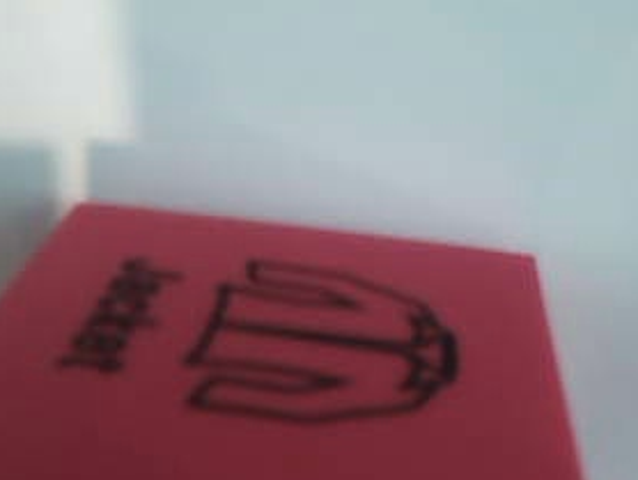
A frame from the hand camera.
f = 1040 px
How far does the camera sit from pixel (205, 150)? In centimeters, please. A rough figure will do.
It's roughly 12 cm from the lens.
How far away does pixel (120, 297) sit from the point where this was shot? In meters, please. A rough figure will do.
Close to 0.10 m.
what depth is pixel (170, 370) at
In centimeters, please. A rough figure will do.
About 9 cm.
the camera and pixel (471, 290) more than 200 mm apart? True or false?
False
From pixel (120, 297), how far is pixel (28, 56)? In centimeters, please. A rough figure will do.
Estimated: 3 cm.
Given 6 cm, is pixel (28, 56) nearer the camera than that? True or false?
False
